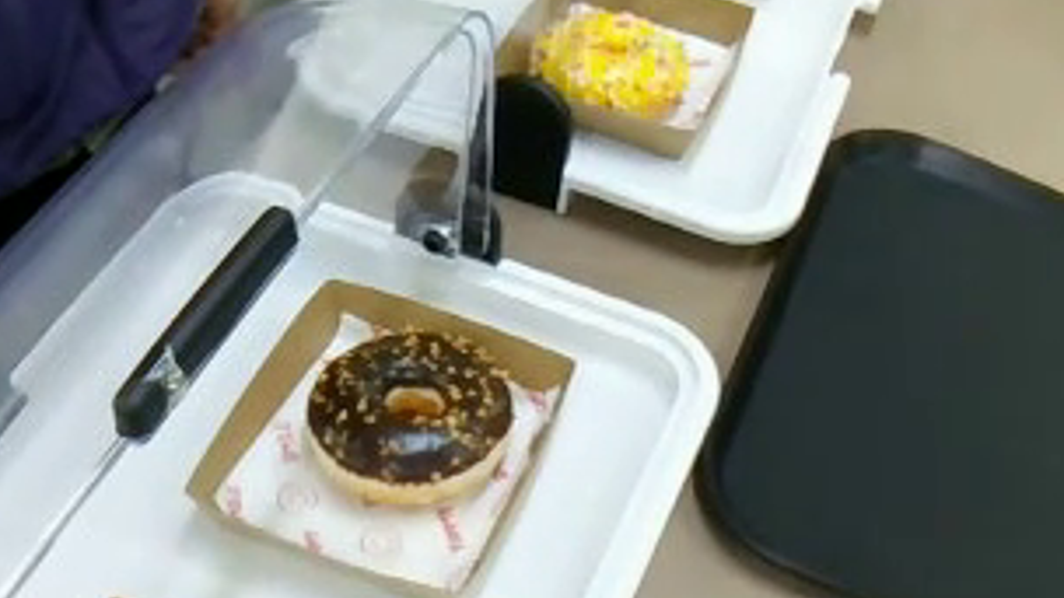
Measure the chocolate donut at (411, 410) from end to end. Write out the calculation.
Physical size ≈ 9.2 cm
Opposite edges: (309, 417), (512, 417)
Size in pixels = 512 - 309 = 203 px
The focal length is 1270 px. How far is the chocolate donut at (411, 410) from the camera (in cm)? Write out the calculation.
Depth = focal length * physical size / size in pixels = 1270 * 9.2 / 203 = 57.6 cm
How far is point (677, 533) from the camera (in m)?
0.574
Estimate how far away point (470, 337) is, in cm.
61.2
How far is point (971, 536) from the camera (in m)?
0.578
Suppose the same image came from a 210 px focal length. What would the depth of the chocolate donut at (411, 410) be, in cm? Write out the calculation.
Depth = focal length * physical size / size in pixels = 210 * 9.2 / 203 = 9.5 cm
